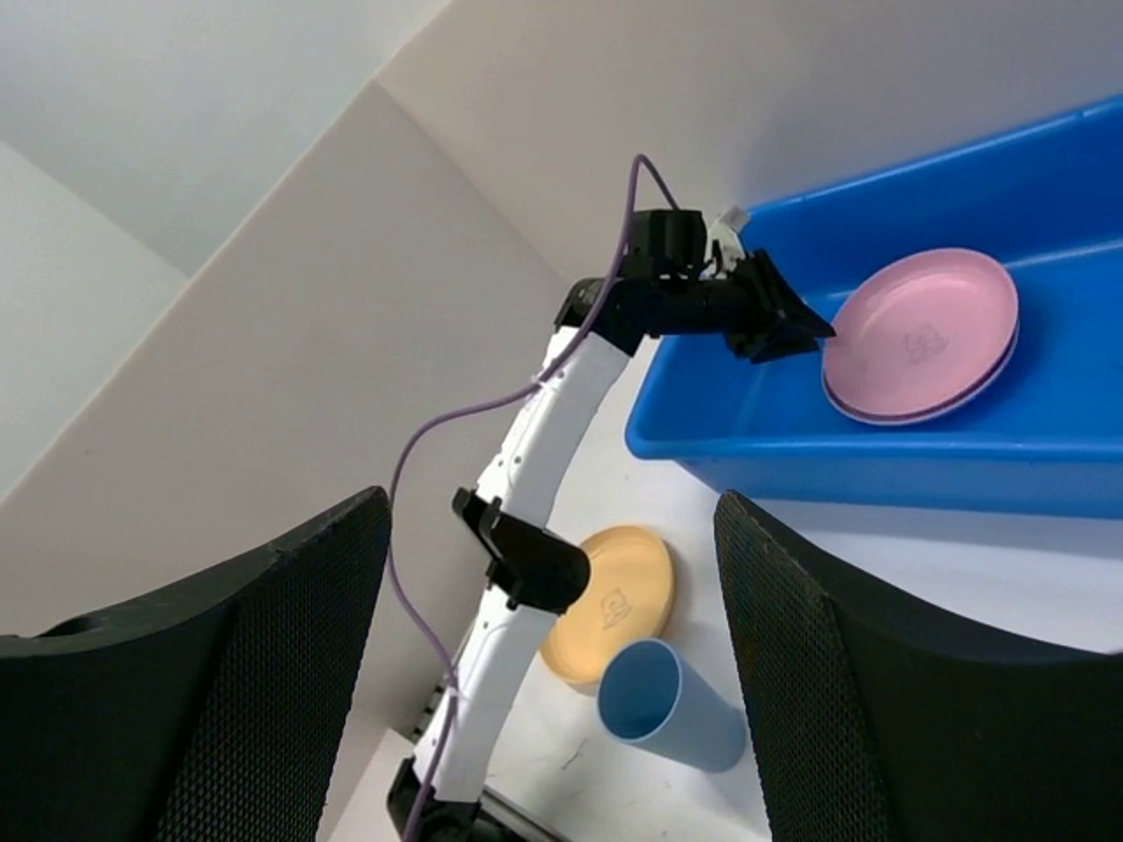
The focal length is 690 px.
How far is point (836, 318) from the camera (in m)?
0.788
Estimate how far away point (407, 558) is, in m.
0.958
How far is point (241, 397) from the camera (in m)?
0.826
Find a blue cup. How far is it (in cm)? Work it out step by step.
Position in the image: (637, 685)
Edge pixels: (611, 663), (726, 769)
Size in pixels = √((726 - 611)² + (769 - 663)²) = 156 px
Physical size ≈ 13.6 cm
Distance from the camera = focal length · physical size / size in pixels = 690 · 13.6 / 156 = 60.2 cm
